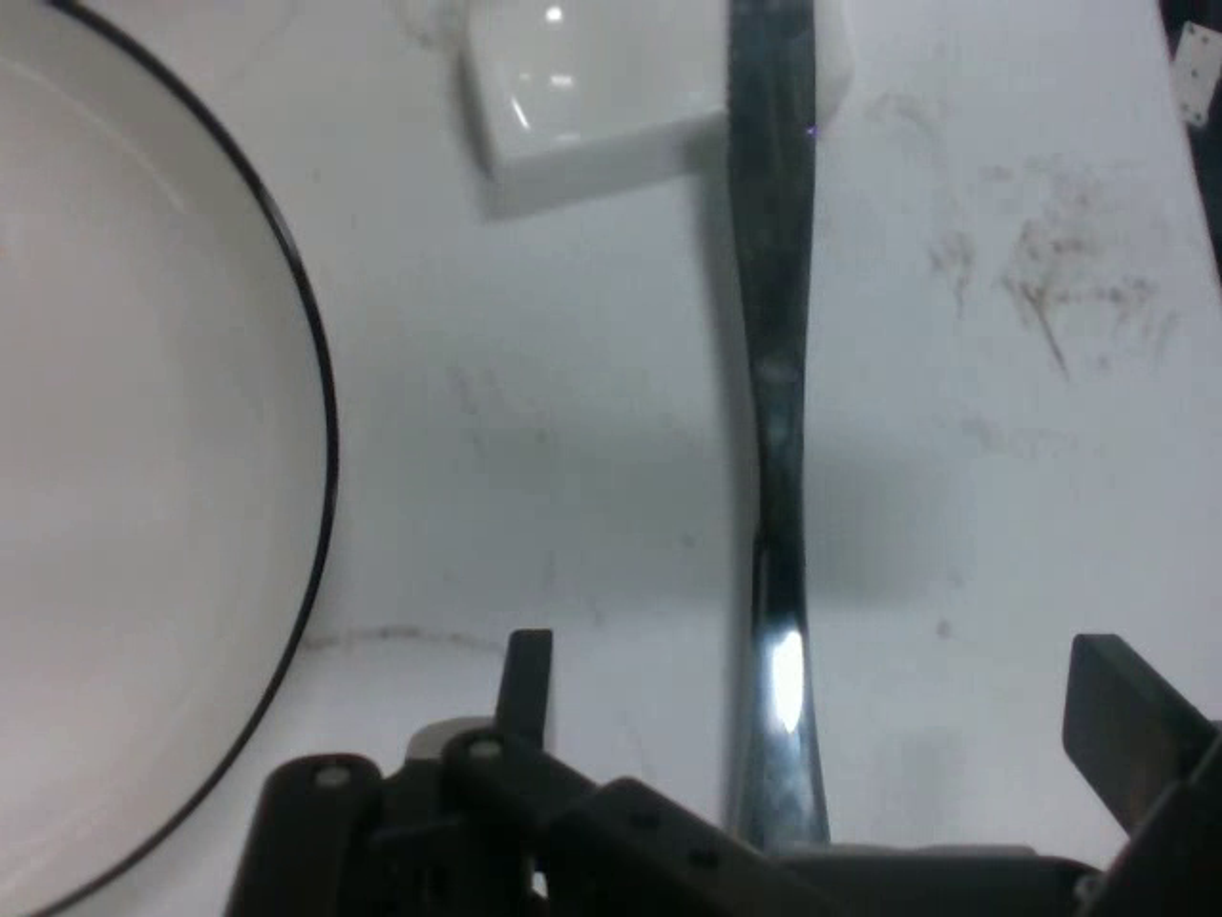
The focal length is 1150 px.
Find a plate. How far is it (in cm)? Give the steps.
Pixel: (172, 438)
Edge pixels: (168, 73), (168, 830)
Apparent size = 830 - 73 = 757 px
Real size ~ 13.7 cm
Distance from the camera = focal length * real size / apparent size = 1150 * 13.7 / 757 = 20.8 cm
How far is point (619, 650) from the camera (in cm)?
23.3
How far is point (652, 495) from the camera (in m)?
0.23
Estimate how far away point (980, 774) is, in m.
0.23
